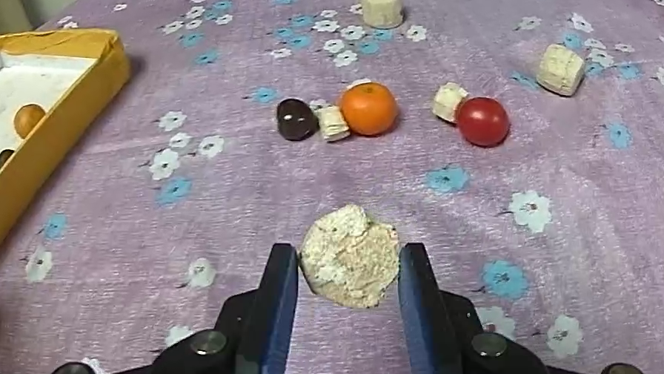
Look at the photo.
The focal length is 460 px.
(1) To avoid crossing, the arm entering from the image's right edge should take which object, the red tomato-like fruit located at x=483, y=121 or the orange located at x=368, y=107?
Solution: The red tomato-like fruit
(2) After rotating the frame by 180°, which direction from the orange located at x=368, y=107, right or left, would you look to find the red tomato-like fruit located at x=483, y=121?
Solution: Left
